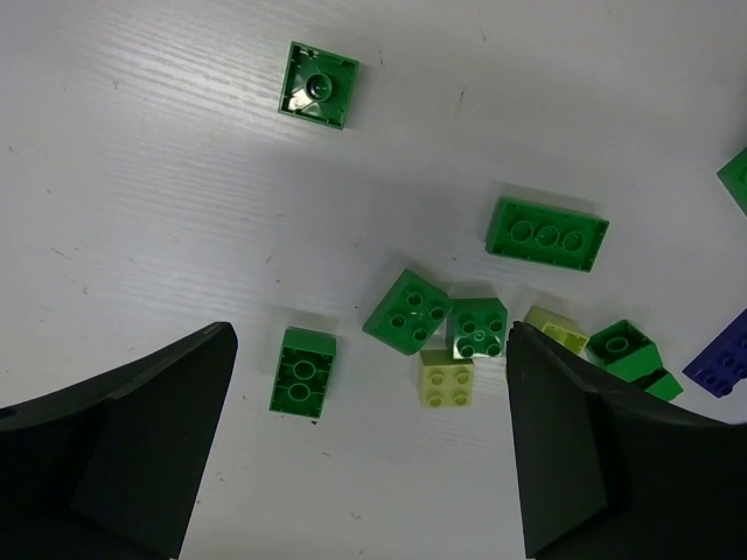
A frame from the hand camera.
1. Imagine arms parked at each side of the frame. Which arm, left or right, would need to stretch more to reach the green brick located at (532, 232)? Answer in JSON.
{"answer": "left"}
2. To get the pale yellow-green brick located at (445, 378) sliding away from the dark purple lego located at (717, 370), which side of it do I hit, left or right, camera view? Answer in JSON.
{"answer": "right"}
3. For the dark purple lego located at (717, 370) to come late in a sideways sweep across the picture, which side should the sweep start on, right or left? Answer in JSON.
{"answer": "left"}
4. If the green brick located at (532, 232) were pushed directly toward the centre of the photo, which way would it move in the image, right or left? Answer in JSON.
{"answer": "left"}
